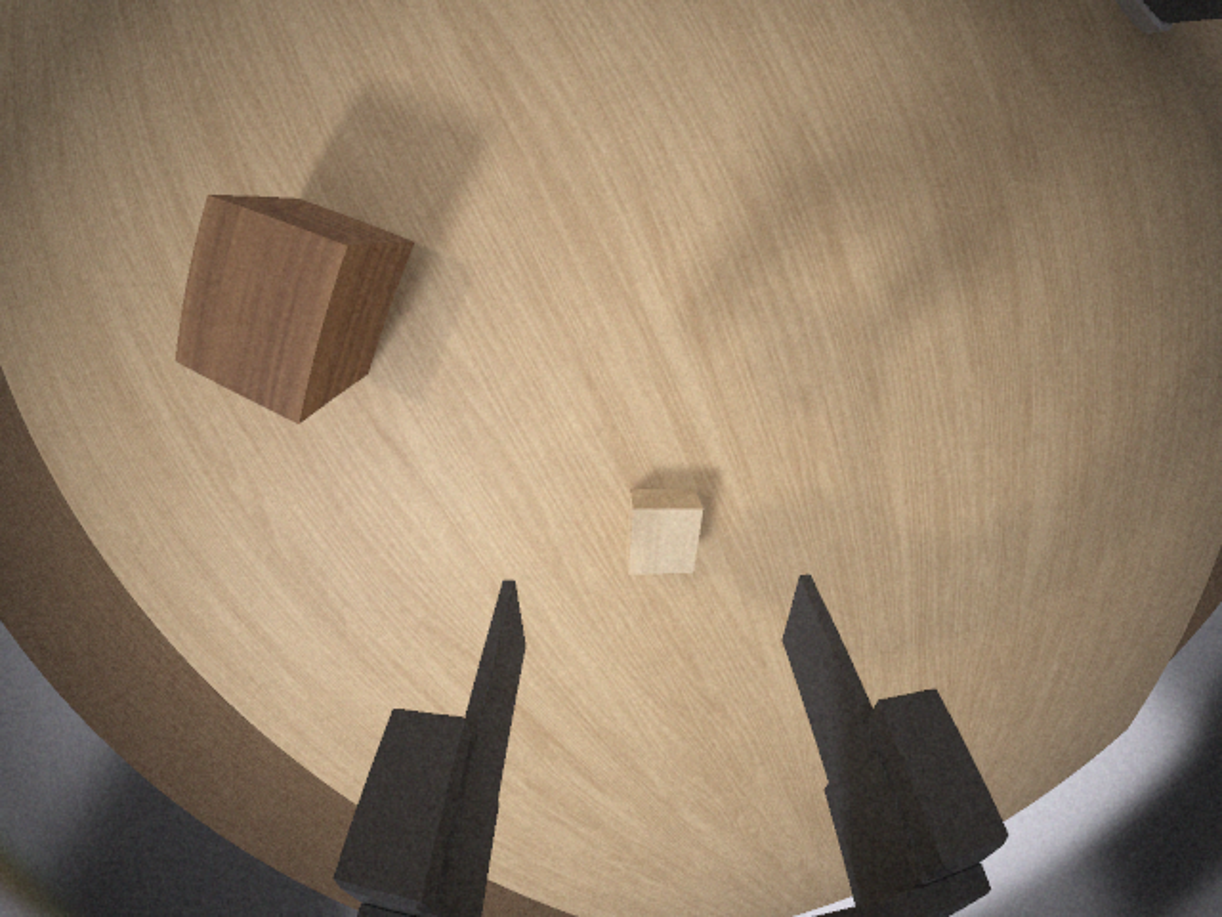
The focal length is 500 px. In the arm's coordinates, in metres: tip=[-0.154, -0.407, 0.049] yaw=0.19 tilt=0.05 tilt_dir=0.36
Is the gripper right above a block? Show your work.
Block: at (663, 530)
Where the gripper would land: (628, 453)
Offset right in the picture ≈ 0.013 m
Offset up in the picture ≈ -0.027 m
Picture right, in the arm's axes = (cos(yaw), sin(yaw)) = (cos(0.19), sin(0.19)) = (0.982, 0.189)
Picture up, in the arm's axes = (-sin(yaw), cos(yaw)) = (-0.189, 0.982)
Move = offset right × picture right + offset up × picture up = 0.013 × (0.982, 0.189) + (-0.027) × (-0.189, 0.982) = (0.018, -0.024) m
Goal = tip + move = (-0.154, -0.407) + (0.018, -0.024) = (-0.136, -0.431) m
Distance to move = √(0.018² + (-0.024)²) = 0.030 m
Lined up (within 0.02 m)? 0.030 ≥ 0.02, so no
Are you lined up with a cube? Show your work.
Cube: at (287, 300)
Where the gripper would land: (628, 453)
Offset right in the picture ≈ -0.102 m
Offset up in the picture ≈ 0.077 m
Picture right, in the arm's axes = (cos(yaw), sin(yaw)) = (cos(0.19), sin(0.19)) = (0.982, 0.189)
Picture up, in the arm's axes = (-sin(yaw), cos(yaw)) = (-0.189, 0.982)
Move = offset right × picture right + offset up × picture up = -0.102 × (0.982, 0.189) + 0.077 × (-0.189, 0.982) = (-0.115, 0.056) m
Goal = tip + move = (-0.154, -0.407) + (-0.115, 0.056) = (-0.269, -0.351) m
Distance to move = √((-0.115)² + 0.056²) = 0.128 m
Lined up (within 0.02 m)? 0.128 ≥ 0.02, so no
